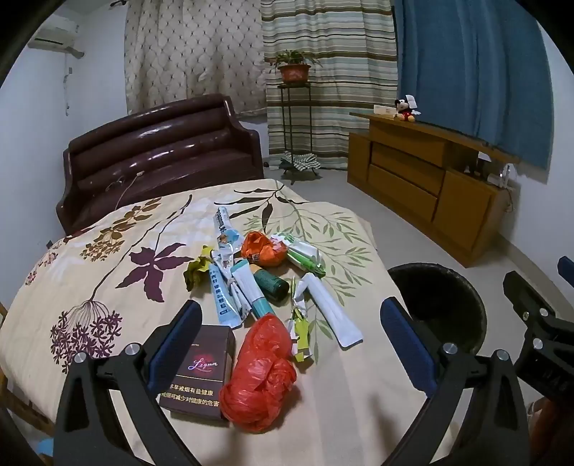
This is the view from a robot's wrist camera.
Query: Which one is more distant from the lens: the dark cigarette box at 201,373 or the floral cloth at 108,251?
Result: floral cloth
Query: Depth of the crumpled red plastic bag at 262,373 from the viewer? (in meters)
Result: 0.130
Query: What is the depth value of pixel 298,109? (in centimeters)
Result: 192.5
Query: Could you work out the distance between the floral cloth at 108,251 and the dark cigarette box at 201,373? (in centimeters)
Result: 34.6
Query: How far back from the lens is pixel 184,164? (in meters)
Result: 1.734
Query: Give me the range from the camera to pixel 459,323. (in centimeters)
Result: 32.5
